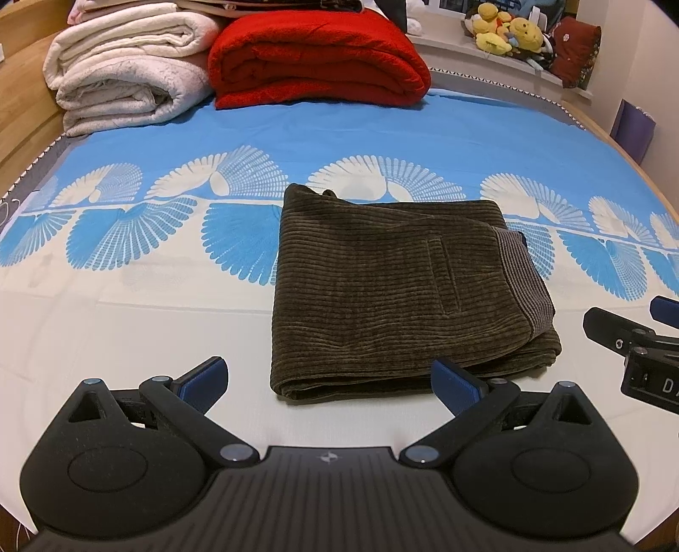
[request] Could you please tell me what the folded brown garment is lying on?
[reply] A bed with a blue-and-white sheet
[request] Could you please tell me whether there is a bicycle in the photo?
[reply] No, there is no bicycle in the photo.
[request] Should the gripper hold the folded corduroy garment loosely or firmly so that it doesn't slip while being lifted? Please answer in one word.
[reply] Firmly
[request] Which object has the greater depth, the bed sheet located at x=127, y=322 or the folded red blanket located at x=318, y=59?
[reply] The folded red blanket
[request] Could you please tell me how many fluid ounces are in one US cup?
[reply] 8 fluid ounces
